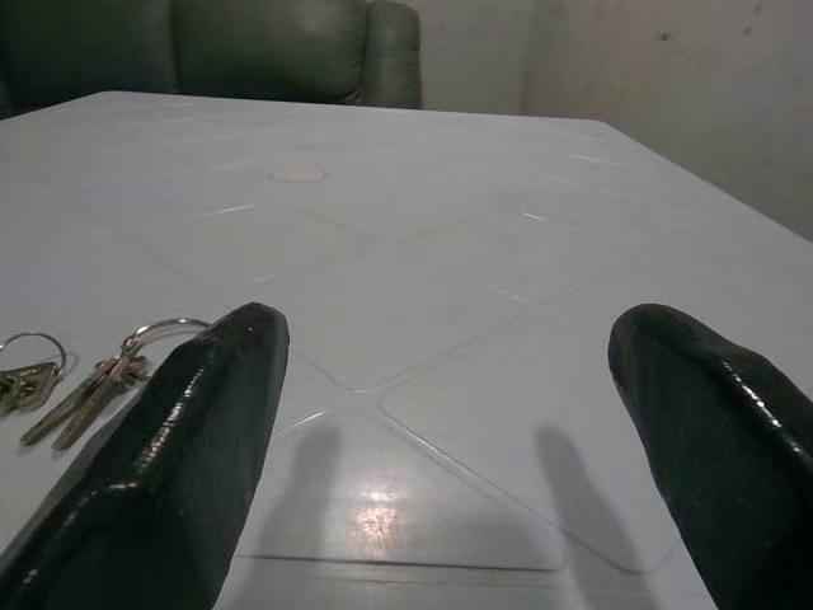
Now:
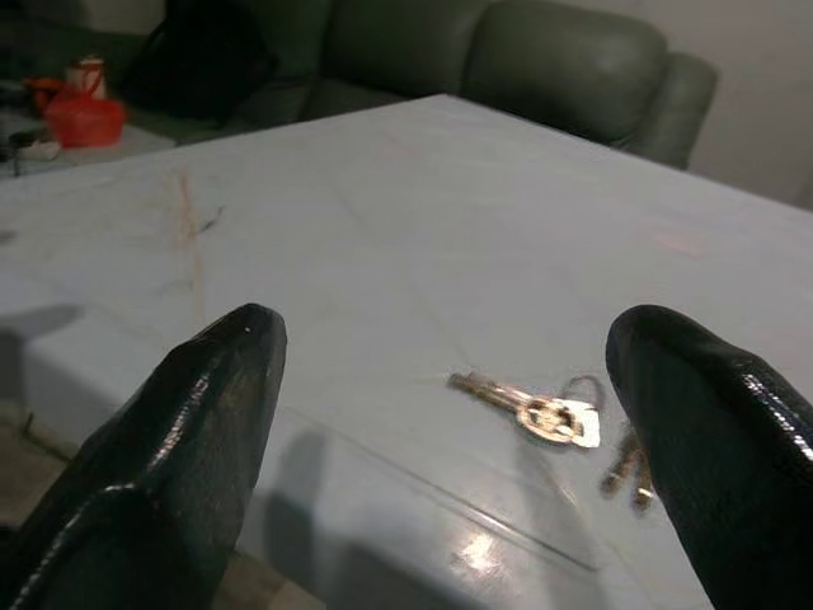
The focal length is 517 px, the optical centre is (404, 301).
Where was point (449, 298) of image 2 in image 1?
out of view
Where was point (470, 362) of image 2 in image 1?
out of view
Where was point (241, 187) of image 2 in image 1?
out of view
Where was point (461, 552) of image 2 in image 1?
out of view
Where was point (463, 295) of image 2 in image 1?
out of view
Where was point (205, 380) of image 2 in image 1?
on the gripper
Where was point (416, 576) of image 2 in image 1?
out of view
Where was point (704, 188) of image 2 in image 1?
[372, 116]
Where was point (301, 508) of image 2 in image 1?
out of view
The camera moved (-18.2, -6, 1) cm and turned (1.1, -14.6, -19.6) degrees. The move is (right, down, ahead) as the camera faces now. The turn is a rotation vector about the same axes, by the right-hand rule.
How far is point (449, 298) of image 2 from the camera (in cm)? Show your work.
Same point in image 1: out of view, so can't triangulate
Estimated depth ≈ 27.9 cm
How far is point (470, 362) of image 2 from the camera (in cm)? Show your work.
Same point in image 1: out of view, so can't triangulate
Estimated depth ≈ 23.4 cm
